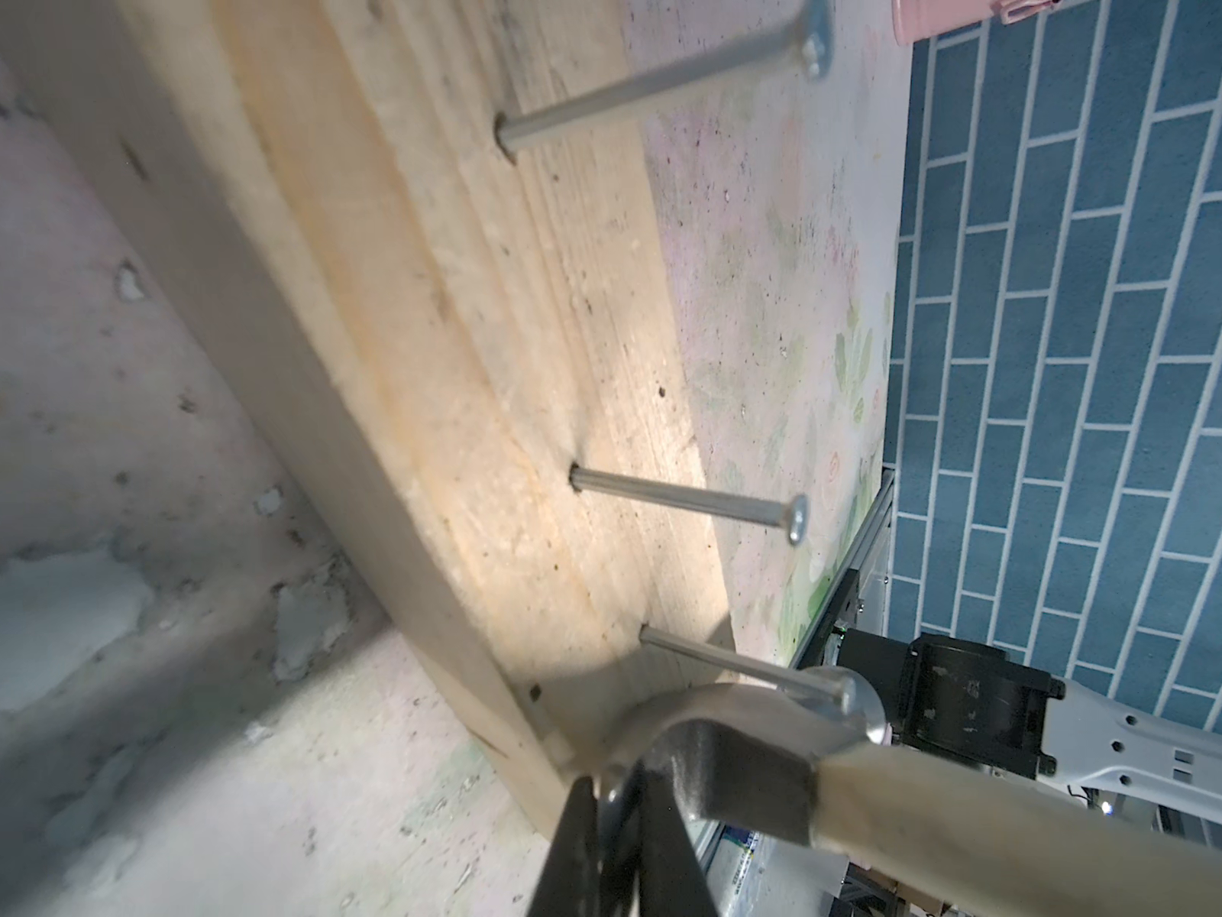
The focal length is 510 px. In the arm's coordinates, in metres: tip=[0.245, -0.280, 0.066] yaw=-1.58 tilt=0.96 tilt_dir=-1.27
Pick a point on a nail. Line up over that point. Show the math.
Nail: pixel (794, 46)
Going straight down, the gripper lands at: (547, 742)
Offset right in the image ~ -0.009 m, after correcting for the viewing angle (in raw pixels, the point is right of the landing spot)
Offset up in the image ~ 0.099 m
Image right, in the arm's axes = (cos(yaw), sin(yaw)) = (cos(-1.58), sin(-1.58)) = (-0.009, -1.000)
Image up, in the arm's axes = (-sin(yaw), cos(yaw)) = (1.000, -0.009)
Move = offset right * image right + offset up * image up = -0.009 * (-0.009, -1.000) + 0.099 * (1.000, -0.009) = (0.099, 0.008) m
New position = tip + move = (0.245, -0.280) + (0.099, 0.008) = (0.344, -0.272) m
Length of the move = sqrt(0.099**2 + 0.008**2) = 0.099 m
Lined up already (within 0.02 m)? 0.099 >= 0.02, so no
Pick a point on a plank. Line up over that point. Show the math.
Plank: pixel (417, 294)
Going straight down, the gripper lands at: (547, 742)
Offset right in the image ~ -0.023 m
Offset up in the image ~ 0.079 m
Image right, in the arm's axes = (cos(yaw), sin(yaw)) = (cos(-1.58), sin(-1.58)) = (-0.009, -1.000)
Image up, in the arm's axes = (-sin(yaw), cos(yaw)) = (1.000, -0.009)
Move = offset right * image right + offset up * image up = -0.023 * (-0.009, -1.000) + 0.079 * (1.000, -0.009) = (0.079, 0.022) m
New position = tip + move = (0.245, -0.280) + (0.079, 0.022) = (0.324, -0.258) m
Length of the move = sqrt(0.079**2 + 0.022**2) = 0.082 m
Lined up already (within 0.02 m)? 0.082 >= 0.02, so no
